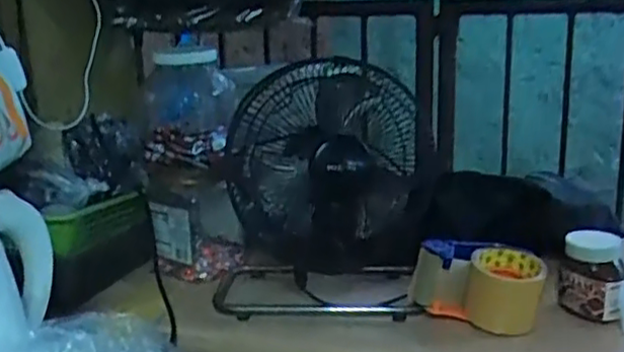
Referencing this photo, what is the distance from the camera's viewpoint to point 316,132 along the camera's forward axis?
0.855 metres

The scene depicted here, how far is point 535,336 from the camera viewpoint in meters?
0.824

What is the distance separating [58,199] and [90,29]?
0.288 metres

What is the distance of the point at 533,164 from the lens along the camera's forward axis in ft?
8.072

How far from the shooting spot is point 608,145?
270.7 cm

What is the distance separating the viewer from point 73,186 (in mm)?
1006

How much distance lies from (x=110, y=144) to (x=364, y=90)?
0.419 metres

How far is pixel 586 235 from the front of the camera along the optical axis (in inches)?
34.27

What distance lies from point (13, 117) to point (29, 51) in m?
0.314

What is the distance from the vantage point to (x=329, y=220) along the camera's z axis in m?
0.945

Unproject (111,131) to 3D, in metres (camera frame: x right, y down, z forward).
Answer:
(-0.313, -0.070, 1.067)

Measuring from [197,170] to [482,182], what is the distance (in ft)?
1.398

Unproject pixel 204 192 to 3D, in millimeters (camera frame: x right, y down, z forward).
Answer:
(-162, 24, 1025)

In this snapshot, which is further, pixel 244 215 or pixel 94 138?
pixel 94 138

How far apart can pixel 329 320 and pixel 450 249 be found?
180mm

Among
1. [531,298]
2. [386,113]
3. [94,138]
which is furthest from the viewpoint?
[94,138]

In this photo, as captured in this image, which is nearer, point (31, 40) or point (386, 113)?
point (386, 113)

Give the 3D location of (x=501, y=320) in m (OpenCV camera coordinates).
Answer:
(0.231, 0.175, 0.832)

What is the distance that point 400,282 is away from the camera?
38.37 inches

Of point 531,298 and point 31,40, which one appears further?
point 31,40

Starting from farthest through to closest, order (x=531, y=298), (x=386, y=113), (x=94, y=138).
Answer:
(x=94, y=138) > (x=386, y=113) > (x=531, y=298)

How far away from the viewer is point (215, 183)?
997mm

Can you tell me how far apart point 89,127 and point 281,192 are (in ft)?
1.204
